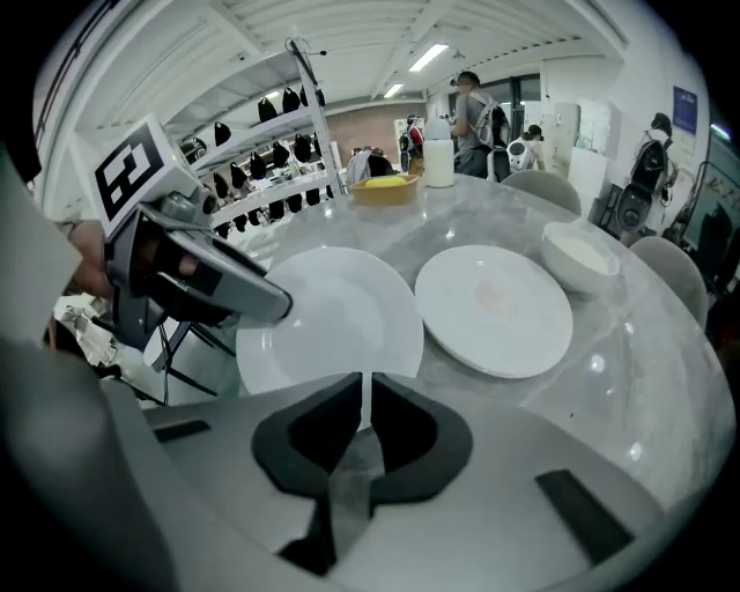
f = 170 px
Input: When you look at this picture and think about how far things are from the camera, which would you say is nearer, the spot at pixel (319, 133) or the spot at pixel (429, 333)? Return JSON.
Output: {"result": "spot at pixel (429, 333)"}
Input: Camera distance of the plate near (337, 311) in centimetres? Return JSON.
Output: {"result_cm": 14.6}
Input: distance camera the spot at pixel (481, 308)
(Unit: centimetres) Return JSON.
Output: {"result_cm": 14.2}
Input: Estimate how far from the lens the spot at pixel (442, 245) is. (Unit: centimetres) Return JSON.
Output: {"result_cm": 23.3}
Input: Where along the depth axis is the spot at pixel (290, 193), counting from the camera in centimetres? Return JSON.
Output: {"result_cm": 104.3}
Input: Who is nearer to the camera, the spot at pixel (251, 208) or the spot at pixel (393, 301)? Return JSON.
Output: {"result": "spot at pixel (393, 301)"}
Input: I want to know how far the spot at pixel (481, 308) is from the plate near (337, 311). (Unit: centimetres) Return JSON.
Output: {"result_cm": 13.0}
